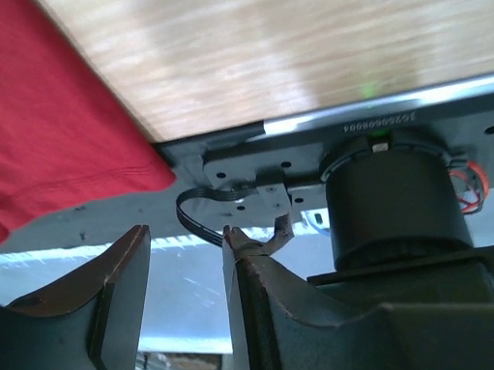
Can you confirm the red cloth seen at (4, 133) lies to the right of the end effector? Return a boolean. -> false
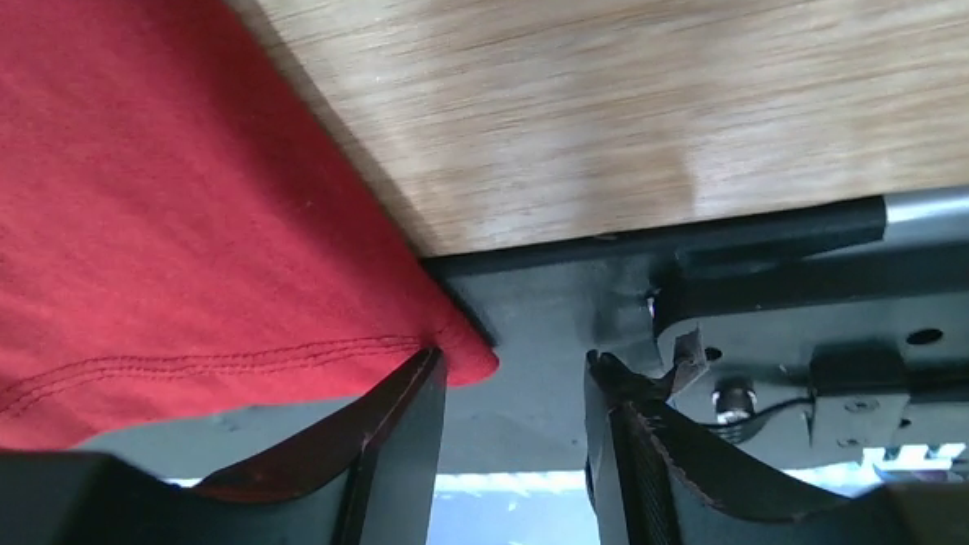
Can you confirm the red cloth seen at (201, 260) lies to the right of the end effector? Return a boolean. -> false
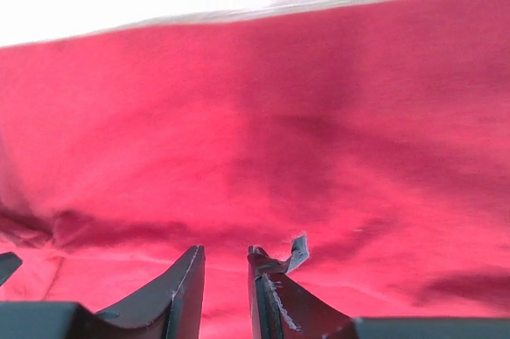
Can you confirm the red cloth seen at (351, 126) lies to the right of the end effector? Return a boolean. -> true
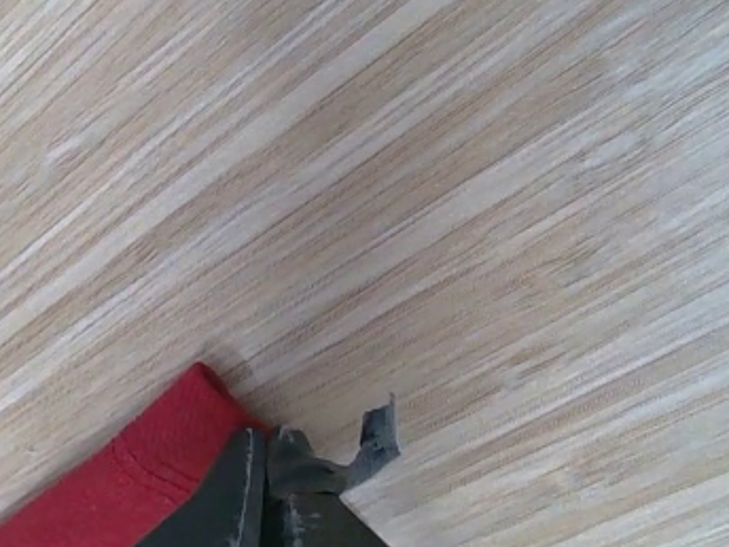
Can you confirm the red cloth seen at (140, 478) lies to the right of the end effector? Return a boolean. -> false
